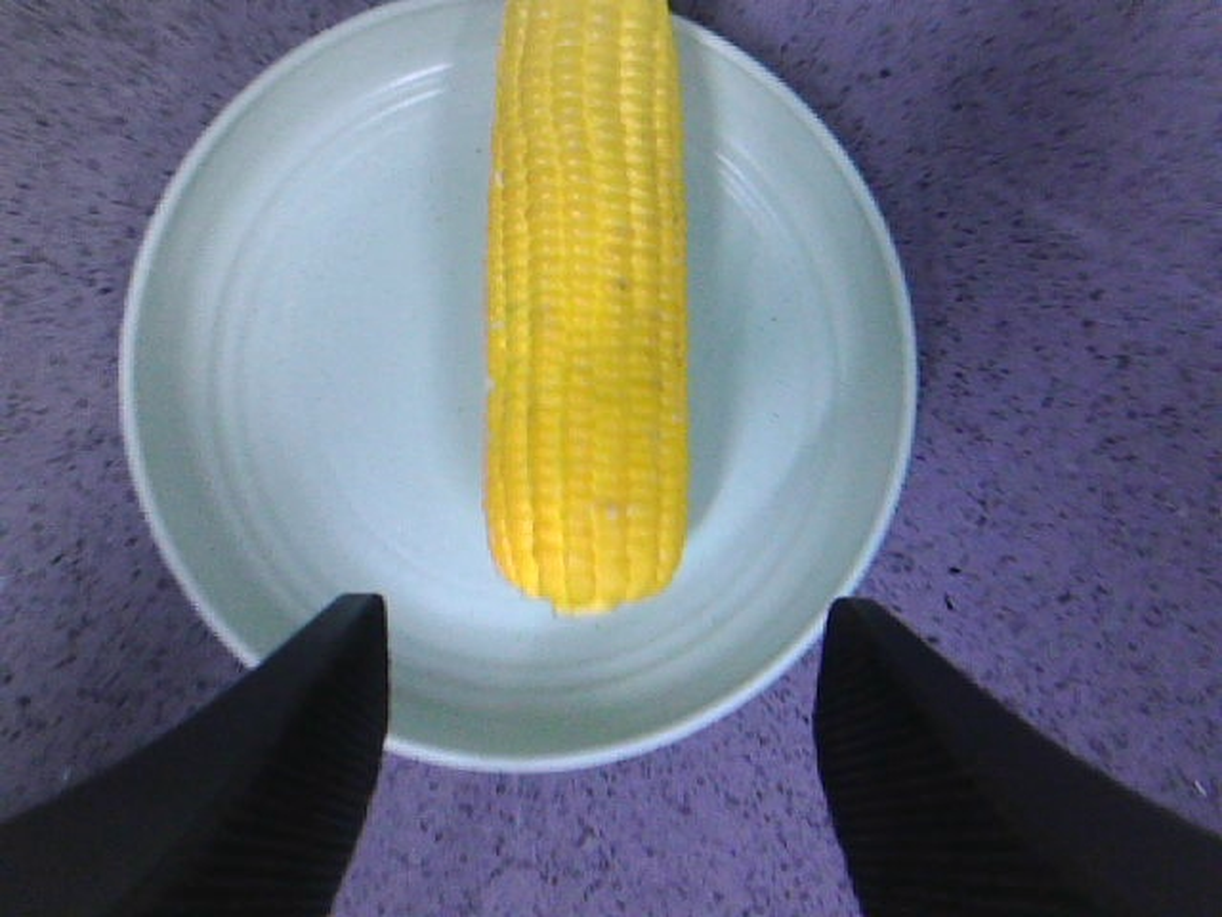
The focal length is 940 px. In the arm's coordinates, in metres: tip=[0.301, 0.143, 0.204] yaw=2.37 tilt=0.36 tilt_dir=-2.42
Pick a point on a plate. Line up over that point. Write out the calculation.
Plate: at (302, 325)
Going straight down, the gripper lands at: (592, 565)
Error right in the picture ≈ -0.073 m
Error up in the picture ≈ 0.053 m
Picture right, in the arm's axes = (cos(yaw), sin(yaw)) = (cos(2.37), sin(2.37)) = (-0.717, 0.697)
Picture up, in the arm's axes = (-sin(yaw), cos(yaw)) = (-0.697, -0.717)
Move = error right × picture right + error up × picture up = -0.073 × (-0.717, 0.697) + 0.053 × (-0.697, -0.717) = (0.015, -0.089) m
New position = tip + move = (0.301, 0.143) + (0.015, -0.089) = (0.316, 0.054) m
Distance to move = √(0.015² + (-0.089)²) = 0.090 m
Lined up already (within 0.02 m)? 0.090 ≥ 0.02, so no
